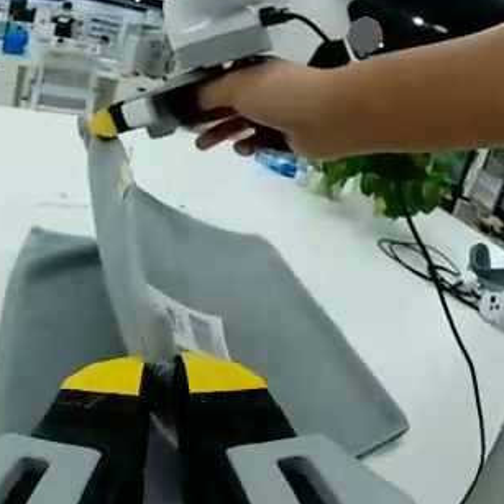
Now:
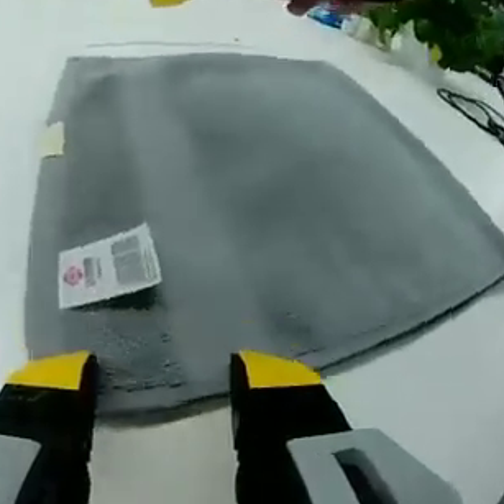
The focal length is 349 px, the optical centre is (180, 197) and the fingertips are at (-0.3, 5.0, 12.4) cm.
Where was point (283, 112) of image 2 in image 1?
[208, 293]
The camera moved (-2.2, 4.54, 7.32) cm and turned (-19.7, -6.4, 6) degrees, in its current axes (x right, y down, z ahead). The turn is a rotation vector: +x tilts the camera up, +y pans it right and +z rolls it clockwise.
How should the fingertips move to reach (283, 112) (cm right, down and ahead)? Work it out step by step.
Match in image 1: (208, 293)
Lens distortion: too large to triangulate
Depth by eye ≈ 32.8 cm
Right of the camera ≈ 10.2 cm
Down from the camera ≈ -8.4 cm
Offset = (right, down, depth) - fingertips = (10.2, -8.4, 32.8) - (-0.3, 5.0, 12.4) = (10.5, -13.4, 20.4) cm
Between the fingers? no
